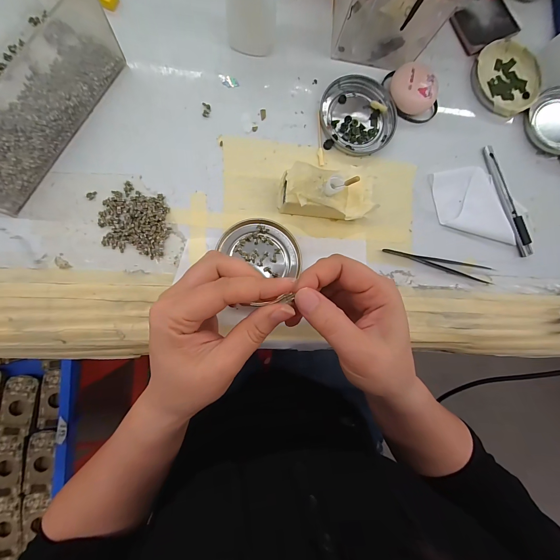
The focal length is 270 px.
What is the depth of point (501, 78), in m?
0.297
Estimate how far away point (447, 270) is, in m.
0.278
